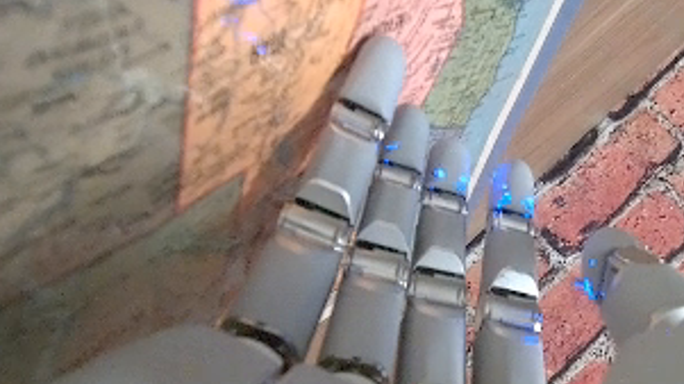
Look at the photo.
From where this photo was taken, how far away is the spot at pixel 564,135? The camera sees the spot at pixel 564,135 at a depth of 17.2 inches.
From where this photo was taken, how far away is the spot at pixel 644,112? The camera sees the spot at pixel 644,112 at a depth of 19.2 inches.
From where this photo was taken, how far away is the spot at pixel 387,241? The camera sees the spot at pixel 387,241 at a depth of 4.9 inches.
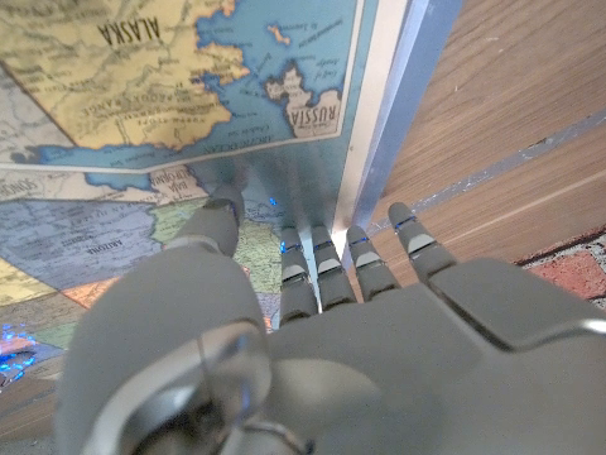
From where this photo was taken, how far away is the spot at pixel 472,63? The camera sees the spot at pixel 472,63 at a depth of 5.6 inches.
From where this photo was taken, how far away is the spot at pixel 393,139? The camera sees the spot at pixel 393,139 at a depth of 5.8 inches.
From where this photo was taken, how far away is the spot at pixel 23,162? The camera sees the spot at pixel 23,162 at a depth of 4.3 inches.
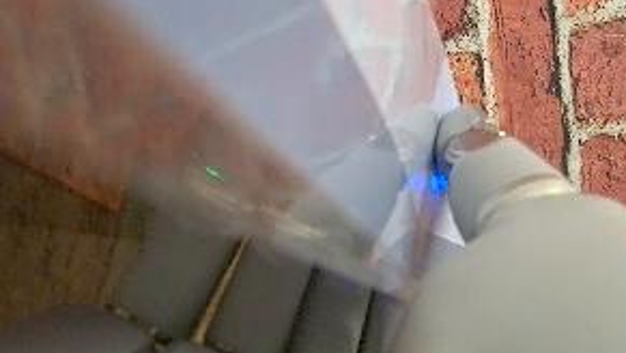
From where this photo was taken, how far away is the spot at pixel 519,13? The camera sees the spot at pixel 519,13 at a depth of 17.7 inches.
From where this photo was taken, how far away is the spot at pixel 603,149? The camera sees the spot at pixel 603,149 at a depth of 17.0 inches.
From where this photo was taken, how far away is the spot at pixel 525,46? The camera sees the spot at pixel 525,46 at a depth of 17.6 inches.
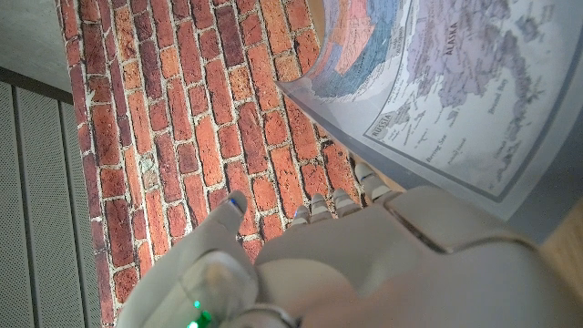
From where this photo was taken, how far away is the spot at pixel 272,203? The camera sees the spot at pixel 272,203 at a depth of 21.3 inches.
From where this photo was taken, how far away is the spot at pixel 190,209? The camera sees the spot at pixel 190,209 at a depth of 22.8 inches.
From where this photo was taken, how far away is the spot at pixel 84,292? The camera sees the spot at pixel 84,292 at a depth of 42.3 inches.
